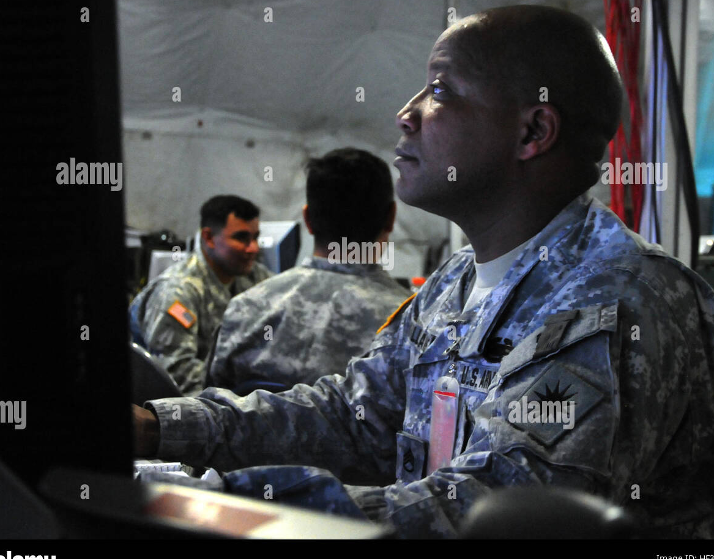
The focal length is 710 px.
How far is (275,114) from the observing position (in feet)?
19.1

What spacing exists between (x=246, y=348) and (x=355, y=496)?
137 centimetres

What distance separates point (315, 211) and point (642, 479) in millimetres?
1401

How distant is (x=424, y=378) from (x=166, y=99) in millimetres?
5103

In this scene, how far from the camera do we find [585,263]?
888 millimetres

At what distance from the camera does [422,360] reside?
1041mm

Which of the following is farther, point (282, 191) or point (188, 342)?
point (282, 191)

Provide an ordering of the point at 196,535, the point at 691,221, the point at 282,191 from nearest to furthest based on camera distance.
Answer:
the point at 196,535, the point at 691,221, the point at 282,191

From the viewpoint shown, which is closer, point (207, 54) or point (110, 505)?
point (110, 505)

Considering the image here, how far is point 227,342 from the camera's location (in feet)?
6.56

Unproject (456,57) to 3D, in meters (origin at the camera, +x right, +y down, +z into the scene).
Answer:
(0.14, -0.32, 1.03)

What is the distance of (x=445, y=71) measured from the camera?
3.40 ft

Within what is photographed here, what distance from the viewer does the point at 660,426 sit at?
0.79 metres

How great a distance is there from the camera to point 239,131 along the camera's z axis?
599 centimetres

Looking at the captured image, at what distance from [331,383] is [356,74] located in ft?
14.2

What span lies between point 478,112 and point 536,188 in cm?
14

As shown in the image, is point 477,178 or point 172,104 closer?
point 477,178

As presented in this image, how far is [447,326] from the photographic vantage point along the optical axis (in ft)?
3.34

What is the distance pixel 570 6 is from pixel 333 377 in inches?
142

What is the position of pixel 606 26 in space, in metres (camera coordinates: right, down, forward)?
(0.60, -0.61, 1.72)

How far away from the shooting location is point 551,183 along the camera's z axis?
3.38 ft

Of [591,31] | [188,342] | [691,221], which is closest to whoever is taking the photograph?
[591,31]
